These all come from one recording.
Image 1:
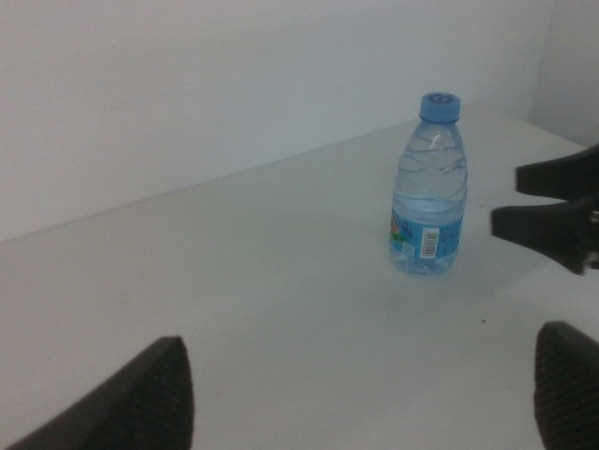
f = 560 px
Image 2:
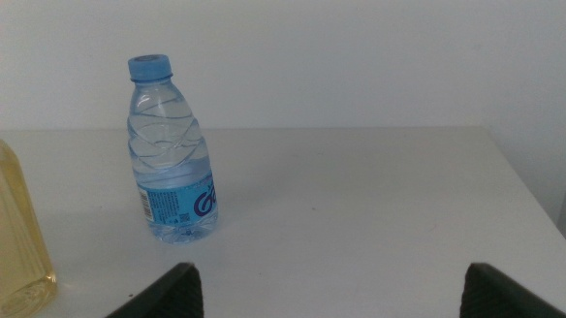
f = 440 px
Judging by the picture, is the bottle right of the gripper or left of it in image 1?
right
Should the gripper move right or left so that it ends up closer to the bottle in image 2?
left
